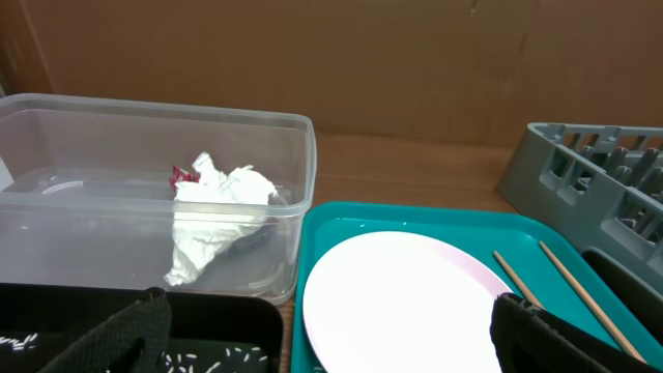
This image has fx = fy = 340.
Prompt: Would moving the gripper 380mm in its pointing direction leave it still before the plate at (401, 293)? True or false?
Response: False

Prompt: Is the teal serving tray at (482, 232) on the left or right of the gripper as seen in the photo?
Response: right

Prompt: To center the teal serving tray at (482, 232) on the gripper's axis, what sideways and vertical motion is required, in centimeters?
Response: right by 18.0, down by 15.3

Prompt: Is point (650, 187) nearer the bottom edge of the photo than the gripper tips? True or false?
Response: False

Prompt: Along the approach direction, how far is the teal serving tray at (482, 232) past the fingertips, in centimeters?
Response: 26.7

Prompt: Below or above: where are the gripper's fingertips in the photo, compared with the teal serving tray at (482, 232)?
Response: Below

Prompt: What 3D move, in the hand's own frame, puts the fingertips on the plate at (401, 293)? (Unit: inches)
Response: right by 2.5, down by 5.8, forward by 6.3

